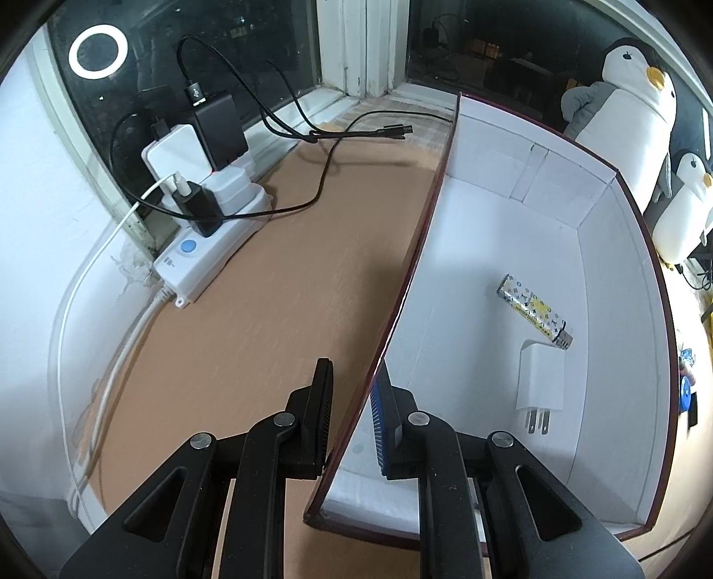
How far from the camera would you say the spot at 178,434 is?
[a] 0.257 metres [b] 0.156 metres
b
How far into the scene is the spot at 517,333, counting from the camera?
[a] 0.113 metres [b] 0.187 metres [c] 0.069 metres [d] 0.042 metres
b
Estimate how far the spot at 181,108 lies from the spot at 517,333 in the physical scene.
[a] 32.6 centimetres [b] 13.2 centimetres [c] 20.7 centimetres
a
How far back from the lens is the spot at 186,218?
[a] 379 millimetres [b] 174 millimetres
b
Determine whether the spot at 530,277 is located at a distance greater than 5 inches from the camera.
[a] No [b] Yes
b
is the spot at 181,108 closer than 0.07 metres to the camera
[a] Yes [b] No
b
